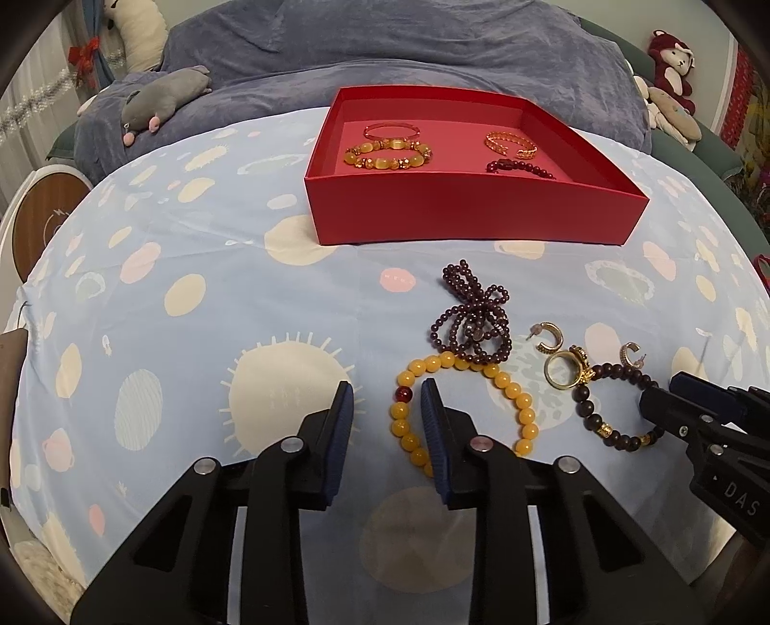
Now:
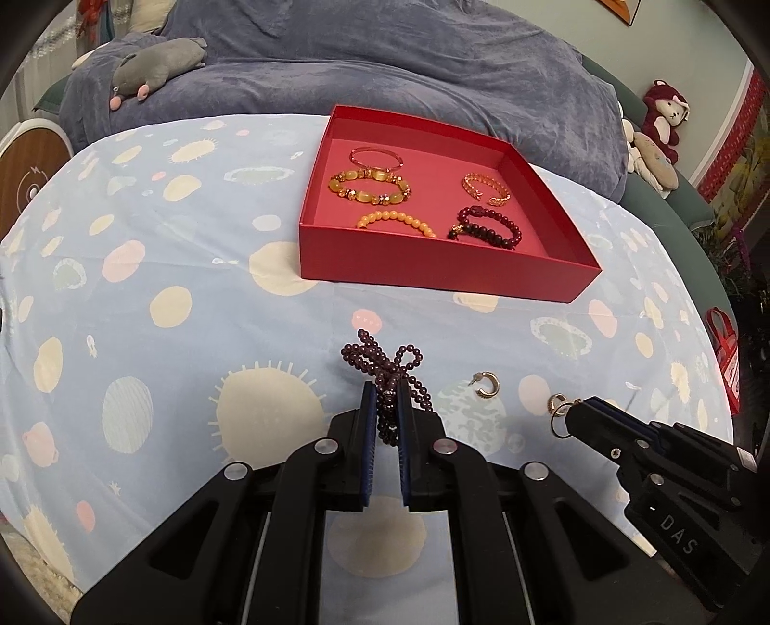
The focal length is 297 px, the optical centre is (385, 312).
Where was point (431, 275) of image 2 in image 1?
[465, 221]
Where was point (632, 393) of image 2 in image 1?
[704, 341]
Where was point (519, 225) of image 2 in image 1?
[553, 173]
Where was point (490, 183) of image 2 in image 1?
[514, 140]
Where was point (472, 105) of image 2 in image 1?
[484, 81]
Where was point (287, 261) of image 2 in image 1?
[305, 232]
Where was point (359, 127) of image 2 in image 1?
[369, 106]
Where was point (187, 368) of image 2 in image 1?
[199, 353]
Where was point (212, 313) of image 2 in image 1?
[226, 294]
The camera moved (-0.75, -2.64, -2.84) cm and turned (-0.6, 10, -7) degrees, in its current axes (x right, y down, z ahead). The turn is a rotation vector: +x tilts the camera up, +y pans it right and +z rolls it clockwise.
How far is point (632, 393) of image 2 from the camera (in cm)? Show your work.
Match in image 1: (704, 341)
Lens distortion: too large to triangulate
Depth: about 20.1 cm
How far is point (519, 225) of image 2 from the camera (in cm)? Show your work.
Match in image 1: (553, 173)
Lens distortion: too large to triangulate
Depth: about 29.8 cm
